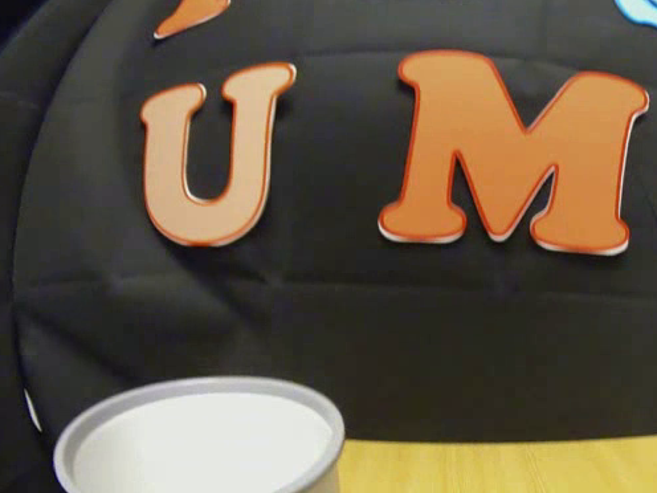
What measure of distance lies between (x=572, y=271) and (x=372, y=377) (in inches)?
12.40

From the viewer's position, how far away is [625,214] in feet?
1.425

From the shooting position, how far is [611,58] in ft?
1.411

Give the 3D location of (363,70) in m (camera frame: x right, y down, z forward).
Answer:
(0.020, -0.259, 0.519)

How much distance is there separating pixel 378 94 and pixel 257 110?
0.546ft

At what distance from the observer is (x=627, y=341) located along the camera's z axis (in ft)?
1.473

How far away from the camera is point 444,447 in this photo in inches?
20.82

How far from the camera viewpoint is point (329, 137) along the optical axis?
1.757 ft

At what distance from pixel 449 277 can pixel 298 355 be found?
244 mm

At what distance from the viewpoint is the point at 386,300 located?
1.755 ft

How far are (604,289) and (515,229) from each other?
15.1 cm

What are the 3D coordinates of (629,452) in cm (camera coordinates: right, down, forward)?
(40.3, 32.9, 41.3)

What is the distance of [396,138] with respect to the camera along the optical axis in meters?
0.510

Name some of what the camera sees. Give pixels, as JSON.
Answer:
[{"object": "white ribbed garbage bin", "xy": [207, 471]}]

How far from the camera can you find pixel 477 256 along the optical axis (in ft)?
1.623
